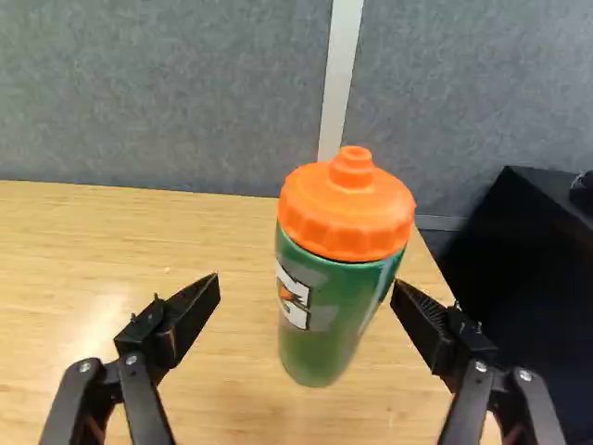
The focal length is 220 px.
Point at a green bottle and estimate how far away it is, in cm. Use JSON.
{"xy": [320, 329], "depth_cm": 14.2}
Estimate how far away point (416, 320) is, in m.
0.144
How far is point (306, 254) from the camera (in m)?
0.106
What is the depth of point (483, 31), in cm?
31.3
